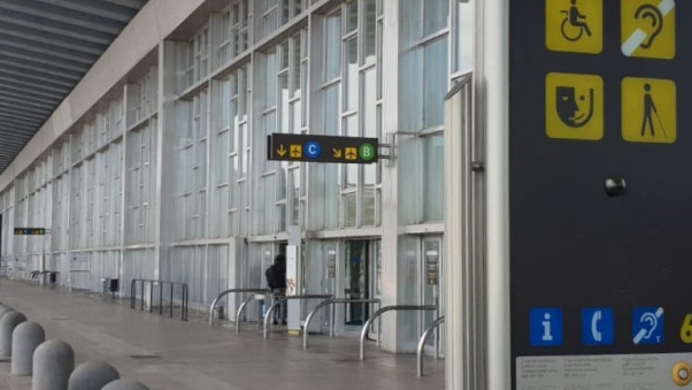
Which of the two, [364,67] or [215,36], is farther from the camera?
[215,36]

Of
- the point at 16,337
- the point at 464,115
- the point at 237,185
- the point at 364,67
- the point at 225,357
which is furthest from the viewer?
the point at 237,185

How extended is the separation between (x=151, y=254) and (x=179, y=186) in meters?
4.25

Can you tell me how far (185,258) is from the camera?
3405 centimetres

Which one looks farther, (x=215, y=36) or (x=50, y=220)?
(x=50, y=220)

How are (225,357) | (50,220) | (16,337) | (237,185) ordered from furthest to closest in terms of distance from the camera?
(50,220) → (237,185) → (225,357) → (16,337)

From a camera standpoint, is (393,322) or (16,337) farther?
(393,322)

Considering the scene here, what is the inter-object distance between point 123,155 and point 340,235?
23.5 meters

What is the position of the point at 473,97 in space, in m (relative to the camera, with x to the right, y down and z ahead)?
(0.42, -0.32, 3.55)

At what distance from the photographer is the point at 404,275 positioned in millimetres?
18240

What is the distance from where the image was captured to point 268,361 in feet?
53.0

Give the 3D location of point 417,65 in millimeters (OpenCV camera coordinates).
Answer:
(1232, -2235, 18511)

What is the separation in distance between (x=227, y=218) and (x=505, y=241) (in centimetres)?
2704

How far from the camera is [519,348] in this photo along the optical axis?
3.46 m

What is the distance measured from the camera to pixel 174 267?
115 ft

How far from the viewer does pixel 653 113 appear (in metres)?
3.64

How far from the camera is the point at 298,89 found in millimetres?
24930

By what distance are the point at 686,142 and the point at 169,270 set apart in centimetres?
3231

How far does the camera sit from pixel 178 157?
35322 millimetres

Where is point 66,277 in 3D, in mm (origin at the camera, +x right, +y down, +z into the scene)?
(-15794, 4670, 60099)

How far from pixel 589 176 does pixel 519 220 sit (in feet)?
0.95

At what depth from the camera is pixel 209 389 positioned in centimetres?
1265

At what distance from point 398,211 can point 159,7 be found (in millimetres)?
16688
